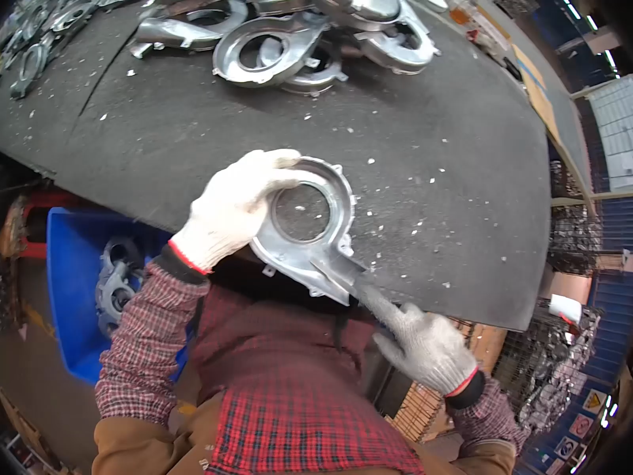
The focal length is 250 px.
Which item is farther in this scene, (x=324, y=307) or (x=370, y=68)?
(x=324, y=307)

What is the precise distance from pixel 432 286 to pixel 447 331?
14.1cm

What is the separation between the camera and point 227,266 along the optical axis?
50.2cm

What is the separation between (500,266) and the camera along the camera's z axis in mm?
442

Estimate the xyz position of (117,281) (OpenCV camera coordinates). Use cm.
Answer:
(-63.9, 14.3, 58.4)

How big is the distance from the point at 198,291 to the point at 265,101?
0.289m

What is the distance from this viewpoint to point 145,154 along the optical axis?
0.289 meters

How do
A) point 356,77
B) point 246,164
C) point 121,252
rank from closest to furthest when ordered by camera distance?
point 246,164 < point 356,77 < point 121,252

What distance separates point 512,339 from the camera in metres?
1.326

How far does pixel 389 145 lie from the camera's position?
0.377 meters

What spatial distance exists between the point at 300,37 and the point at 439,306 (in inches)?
20.79

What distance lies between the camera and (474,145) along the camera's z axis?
0.433m

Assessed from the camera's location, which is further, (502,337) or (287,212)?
(502,337)

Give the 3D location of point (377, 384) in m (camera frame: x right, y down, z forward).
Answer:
(0.342, 0.804, 1.138)

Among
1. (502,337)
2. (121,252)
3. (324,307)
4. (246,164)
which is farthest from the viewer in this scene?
(502,337)

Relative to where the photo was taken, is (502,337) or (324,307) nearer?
(324,307)

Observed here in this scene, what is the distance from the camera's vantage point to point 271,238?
0.333 m

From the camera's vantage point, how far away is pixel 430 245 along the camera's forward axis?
397 mm

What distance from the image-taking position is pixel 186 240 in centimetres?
25.7

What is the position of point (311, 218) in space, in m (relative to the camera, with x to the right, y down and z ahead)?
(-0.007, -0.026, 0.346)

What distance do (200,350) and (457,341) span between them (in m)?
0.466

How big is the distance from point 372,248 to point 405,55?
0.321 meters

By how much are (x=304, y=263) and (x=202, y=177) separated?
19.0 cm
